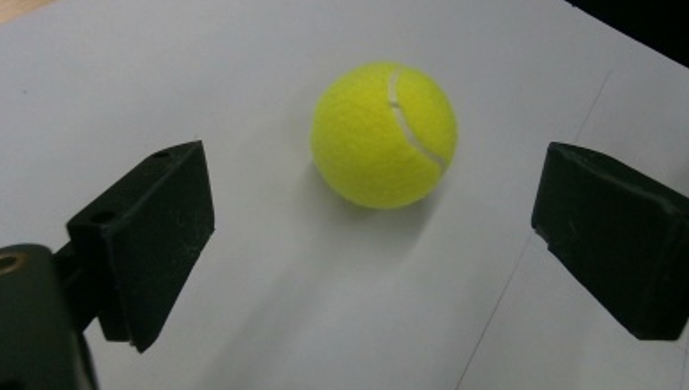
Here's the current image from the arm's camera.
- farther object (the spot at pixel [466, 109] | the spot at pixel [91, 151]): the spot at pixel [466, 109]
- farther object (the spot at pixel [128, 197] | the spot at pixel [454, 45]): the spot at pixel [454, 45]
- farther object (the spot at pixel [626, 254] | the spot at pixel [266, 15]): the spot at pixel [266, 15]
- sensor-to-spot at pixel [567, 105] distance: 27.0 cm
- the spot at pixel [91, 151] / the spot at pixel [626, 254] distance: 21.0 cm
